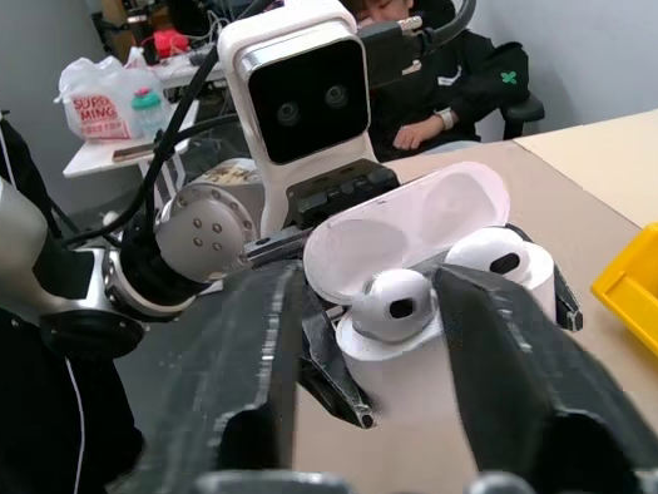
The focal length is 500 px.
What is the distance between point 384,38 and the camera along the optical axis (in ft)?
0.581

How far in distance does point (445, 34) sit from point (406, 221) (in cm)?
9.2

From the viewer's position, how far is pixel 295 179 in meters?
0.189

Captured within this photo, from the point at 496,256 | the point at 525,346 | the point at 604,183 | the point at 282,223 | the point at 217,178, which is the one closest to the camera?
the point at 525,346

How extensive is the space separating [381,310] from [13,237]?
247mm

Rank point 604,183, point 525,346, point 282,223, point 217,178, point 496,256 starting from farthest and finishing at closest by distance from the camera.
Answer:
point 604,183
point 217,178
point 282,223
point 496,256
point 525,346

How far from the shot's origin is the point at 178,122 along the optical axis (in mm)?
260

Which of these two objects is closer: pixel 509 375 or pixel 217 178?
pixel 509 375

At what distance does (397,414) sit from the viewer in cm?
12.1

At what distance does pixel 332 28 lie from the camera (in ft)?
0.524

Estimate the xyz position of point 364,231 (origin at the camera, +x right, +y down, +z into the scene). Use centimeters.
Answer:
(0.9, -0.4, 13.4)

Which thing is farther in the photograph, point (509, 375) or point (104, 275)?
point (104, 275)

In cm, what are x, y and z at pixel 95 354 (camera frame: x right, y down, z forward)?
(-15.5, 7.1, 32.9)

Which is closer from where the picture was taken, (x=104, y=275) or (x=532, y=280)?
(x=532, y=280)

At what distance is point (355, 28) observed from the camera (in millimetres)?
166

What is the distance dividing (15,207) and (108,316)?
0.085 metres

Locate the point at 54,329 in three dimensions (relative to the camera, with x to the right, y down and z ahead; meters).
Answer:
(-0.170, 0.051, 0.306)

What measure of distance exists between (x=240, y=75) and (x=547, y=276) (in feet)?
0.362

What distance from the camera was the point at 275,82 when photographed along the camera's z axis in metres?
0.160

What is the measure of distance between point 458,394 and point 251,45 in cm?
12.7

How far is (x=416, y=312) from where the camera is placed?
0.107 metres

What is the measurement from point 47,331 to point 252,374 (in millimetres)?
304

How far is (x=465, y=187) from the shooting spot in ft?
0.442
